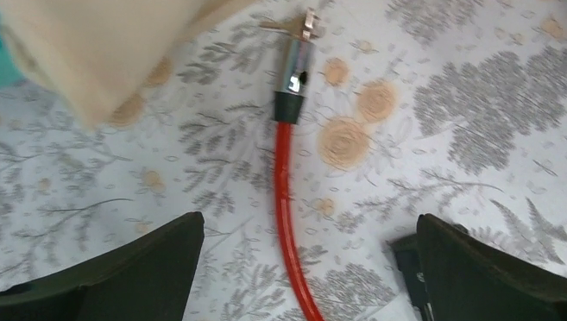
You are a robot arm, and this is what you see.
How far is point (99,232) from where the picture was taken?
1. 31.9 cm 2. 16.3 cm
1
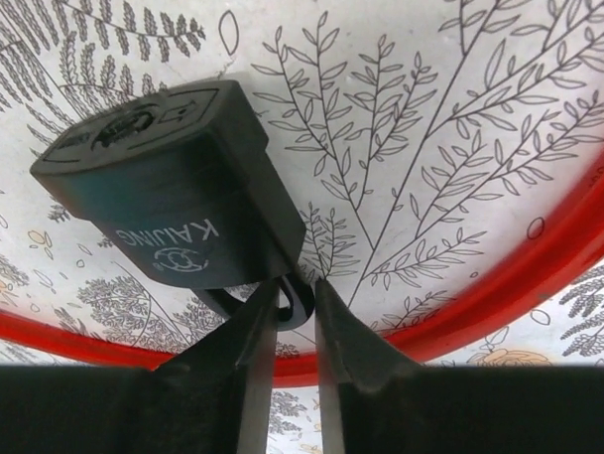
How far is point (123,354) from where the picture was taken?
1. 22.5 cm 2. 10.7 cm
1
